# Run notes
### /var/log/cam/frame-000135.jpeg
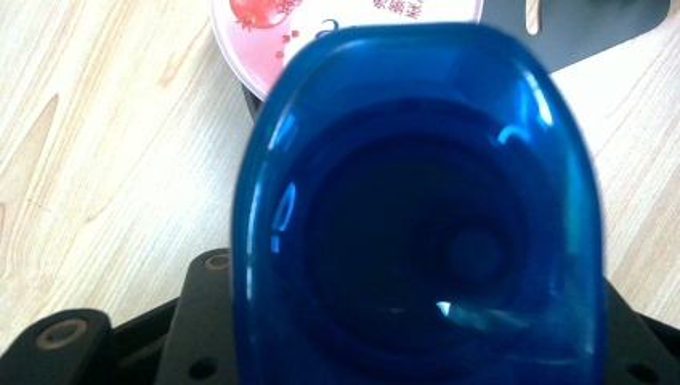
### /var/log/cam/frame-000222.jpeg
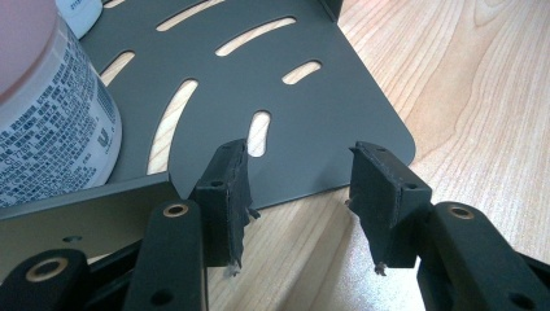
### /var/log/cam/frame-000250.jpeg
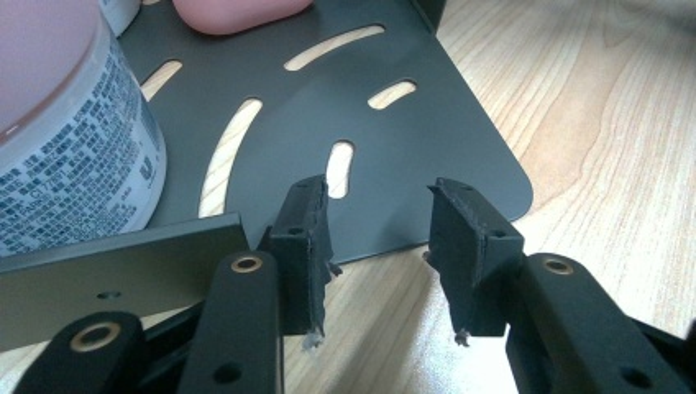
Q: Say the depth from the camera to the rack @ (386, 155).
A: 13.2 cm
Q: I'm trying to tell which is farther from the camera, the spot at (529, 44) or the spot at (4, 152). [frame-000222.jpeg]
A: the spot at (529, 44)
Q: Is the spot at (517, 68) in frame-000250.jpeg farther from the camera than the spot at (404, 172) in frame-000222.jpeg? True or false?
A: true
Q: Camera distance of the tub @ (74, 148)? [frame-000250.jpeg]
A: 7.2 cm
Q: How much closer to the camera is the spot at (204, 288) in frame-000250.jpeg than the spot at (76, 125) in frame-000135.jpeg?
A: 11.9 cm
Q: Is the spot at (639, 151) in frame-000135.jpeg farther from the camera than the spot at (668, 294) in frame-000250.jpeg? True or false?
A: true
